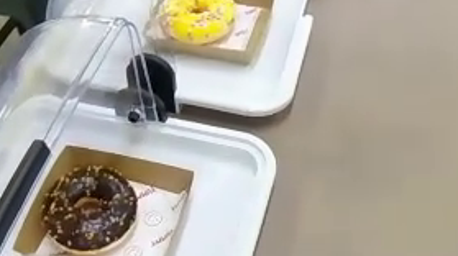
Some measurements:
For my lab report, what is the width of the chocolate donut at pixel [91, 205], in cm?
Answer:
9.0 centimeters
